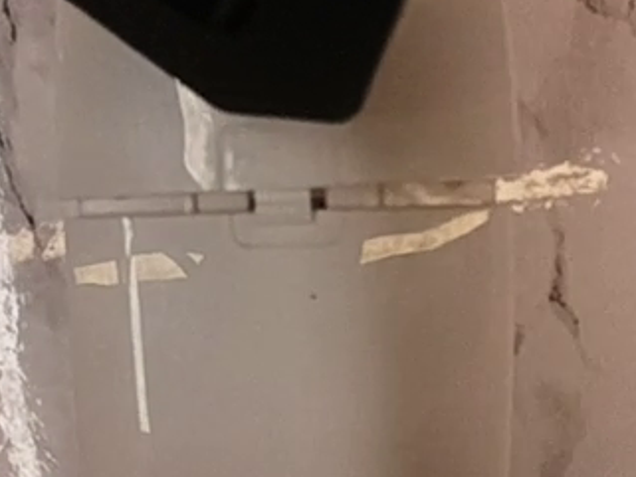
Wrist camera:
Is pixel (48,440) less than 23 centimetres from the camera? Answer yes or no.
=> yes
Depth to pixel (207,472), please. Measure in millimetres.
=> 79 millimetres
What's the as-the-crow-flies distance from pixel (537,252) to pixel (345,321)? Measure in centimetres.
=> 3.9 centimetres
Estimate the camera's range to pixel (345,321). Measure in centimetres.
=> 7.9 centimetres
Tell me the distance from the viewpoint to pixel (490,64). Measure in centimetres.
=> 8.0 centimetres
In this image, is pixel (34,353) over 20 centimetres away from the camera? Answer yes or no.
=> no
